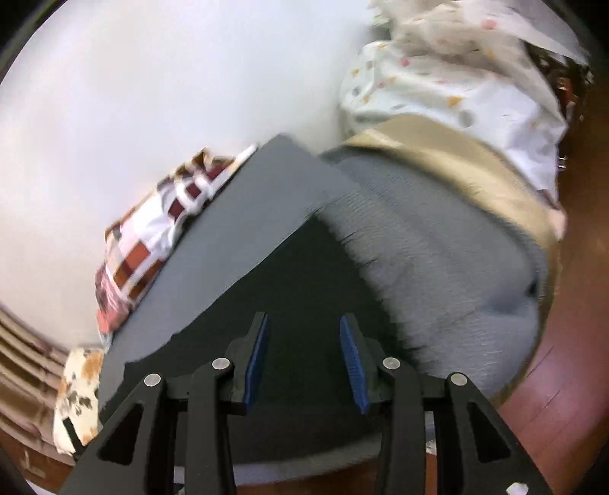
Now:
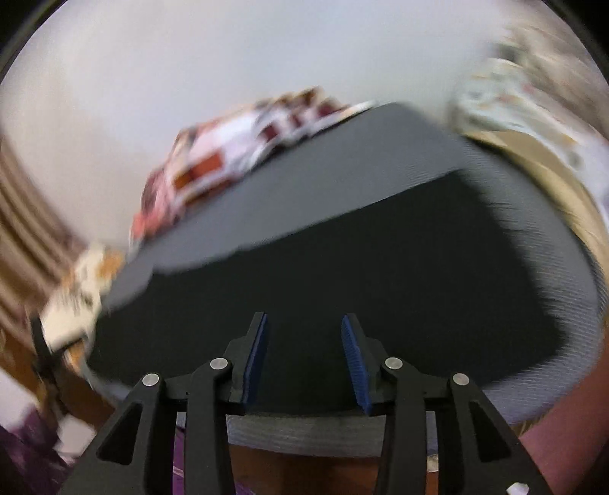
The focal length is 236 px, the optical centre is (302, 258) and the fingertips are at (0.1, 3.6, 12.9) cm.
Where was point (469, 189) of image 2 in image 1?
[327, 227]
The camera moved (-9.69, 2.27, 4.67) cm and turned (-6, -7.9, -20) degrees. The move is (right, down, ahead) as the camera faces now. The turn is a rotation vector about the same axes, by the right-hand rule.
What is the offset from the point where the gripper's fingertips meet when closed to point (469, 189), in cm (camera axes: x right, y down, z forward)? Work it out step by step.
Same point in image 1: (327, 227)
Lens distortion: too large to triangulate
Depth ~ 17.7 cm
Right of the camera ~ 16.1 cm
Down from the camera ~ -6.7 cm
Offset = (right, down, depth) - fingertips = (16.1, -6.7, 17.7) - (0.1, 3.6, 12.9) = (16.0, -10.3, 4.8) cm
Between the fingers? no
